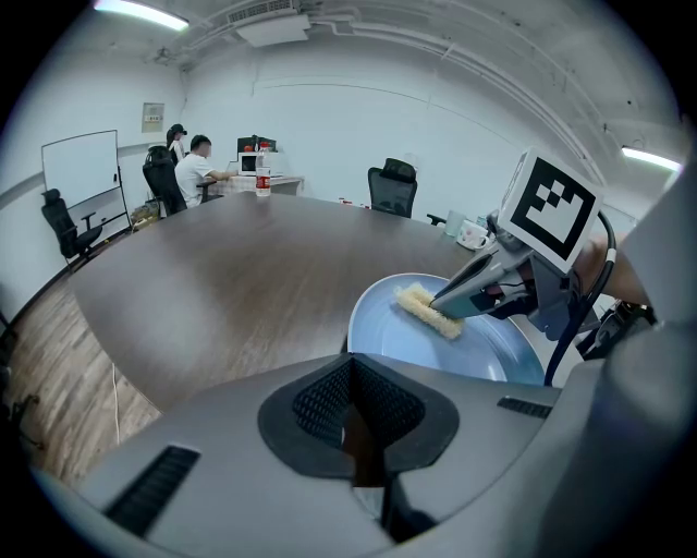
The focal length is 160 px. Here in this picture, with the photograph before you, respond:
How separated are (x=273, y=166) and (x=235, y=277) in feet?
6.583

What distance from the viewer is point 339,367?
88 mm

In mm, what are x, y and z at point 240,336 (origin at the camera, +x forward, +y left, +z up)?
(142, 109, -62)

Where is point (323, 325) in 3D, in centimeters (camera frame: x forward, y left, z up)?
(17.6, 2.8, -5.6)

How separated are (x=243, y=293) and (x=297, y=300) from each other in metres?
0.072

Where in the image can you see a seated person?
(198, 172)

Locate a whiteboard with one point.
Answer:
(82, 168)

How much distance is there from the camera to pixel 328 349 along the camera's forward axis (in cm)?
15.3

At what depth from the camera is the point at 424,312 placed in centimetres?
18.2

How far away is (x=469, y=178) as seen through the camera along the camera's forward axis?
6.883ft

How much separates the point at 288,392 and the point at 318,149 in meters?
2.952

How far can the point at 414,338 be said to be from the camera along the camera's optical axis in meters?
0.177

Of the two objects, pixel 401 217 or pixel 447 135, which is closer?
pixel 401 217

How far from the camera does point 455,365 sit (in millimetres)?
153

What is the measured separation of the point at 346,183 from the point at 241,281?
264.4cm

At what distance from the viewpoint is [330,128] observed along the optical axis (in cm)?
200.6

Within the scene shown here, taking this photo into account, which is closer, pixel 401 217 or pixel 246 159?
pixel 401 217

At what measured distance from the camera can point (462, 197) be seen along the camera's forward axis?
2.268 metres

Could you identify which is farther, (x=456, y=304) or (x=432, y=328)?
(x=432, y=328)
